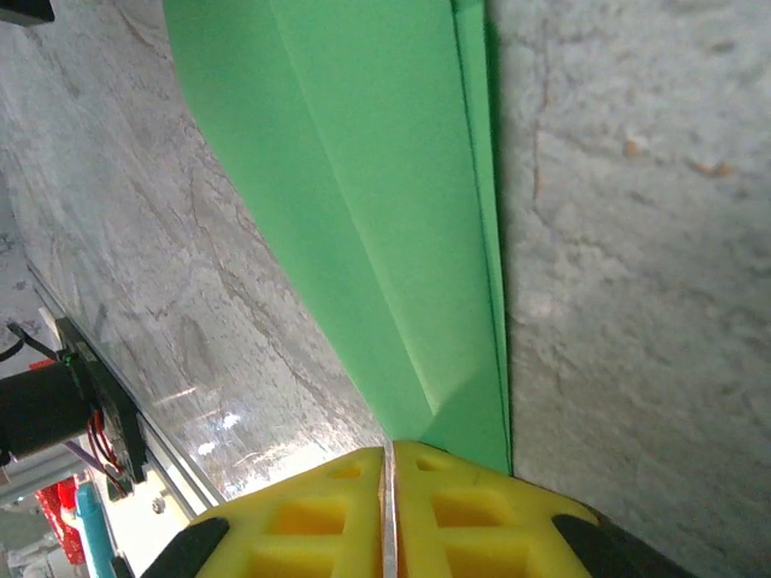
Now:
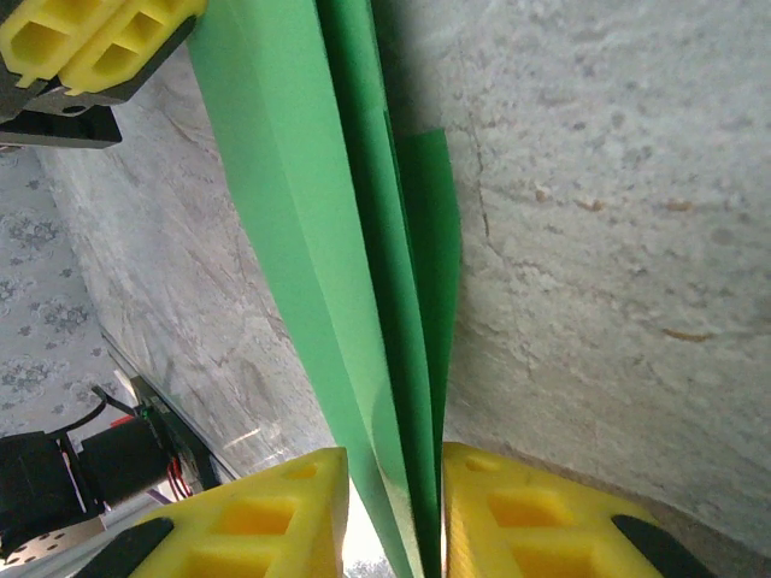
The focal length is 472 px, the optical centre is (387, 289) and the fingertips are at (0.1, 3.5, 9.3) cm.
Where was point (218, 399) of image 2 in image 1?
[152, 354]
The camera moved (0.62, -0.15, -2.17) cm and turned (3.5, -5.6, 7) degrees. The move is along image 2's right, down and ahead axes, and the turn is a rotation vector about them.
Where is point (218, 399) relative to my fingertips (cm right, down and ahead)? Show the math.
In image 1: (152, 354)
Lens distortion: small
With the camera's turn undone = (152, 354) rotated by (-3.5, 5.6, -7) degrees = (216, 405)
Disparity in y = 405 - 399 = 6 px, too small to triangulate
Depth: about 26.0 cm
Right of the camera = (x - centre x) * depth / focal length = (218 - 387) * 26.0 / 472 = -9.3 cm
Down from the camera = (y - centre y) * depth / focal length = (399 - 289) * 26.0 / 472 = 6.1 cm
Offset = (right, down, depth) - fingertips = (-9.3, 6.1, 26.0) - (0.1, 3.5, 9.3) = (-9.4, 2.6, 16.7) cm
Between the fingers? no
